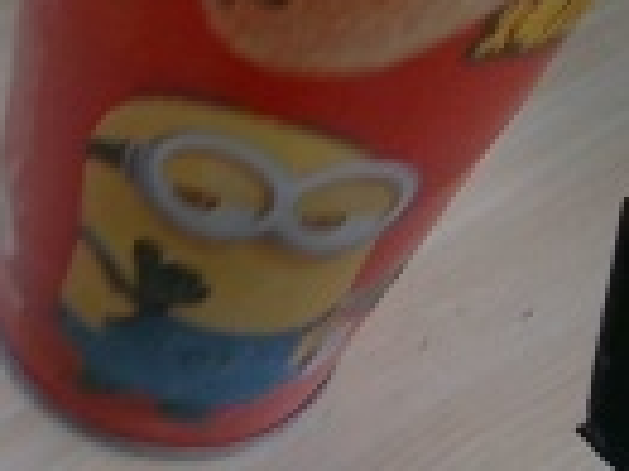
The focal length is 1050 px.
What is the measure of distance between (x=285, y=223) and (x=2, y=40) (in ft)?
0.408

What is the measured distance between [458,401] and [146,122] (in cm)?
10.9

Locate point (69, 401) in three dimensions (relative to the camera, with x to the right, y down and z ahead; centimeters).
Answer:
(-4.1, 2.8, 17.2)

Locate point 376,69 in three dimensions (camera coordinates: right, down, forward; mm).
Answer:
(6, -16, 106)

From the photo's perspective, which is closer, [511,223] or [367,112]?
[367,112]

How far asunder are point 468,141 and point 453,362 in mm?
94

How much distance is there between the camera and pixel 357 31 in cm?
10.2

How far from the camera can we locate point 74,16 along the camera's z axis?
11.4 centimetres

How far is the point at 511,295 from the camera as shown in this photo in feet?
0.738

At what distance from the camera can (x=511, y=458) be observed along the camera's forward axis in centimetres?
20.3

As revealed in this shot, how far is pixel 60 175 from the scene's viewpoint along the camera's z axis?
0.133 metres

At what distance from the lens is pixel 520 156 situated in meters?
0.250

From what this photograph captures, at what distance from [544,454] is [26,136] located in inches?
4.63

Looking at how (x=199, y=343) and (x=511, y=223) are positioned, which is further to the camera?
(x=511, y=223)

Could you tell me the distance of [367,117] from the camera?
0.112 metres

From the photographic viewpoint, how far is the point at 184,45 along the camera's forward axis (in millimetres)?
107

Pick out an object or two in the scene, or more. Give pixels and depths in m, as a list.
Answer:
- can (271,36): 0.103 m
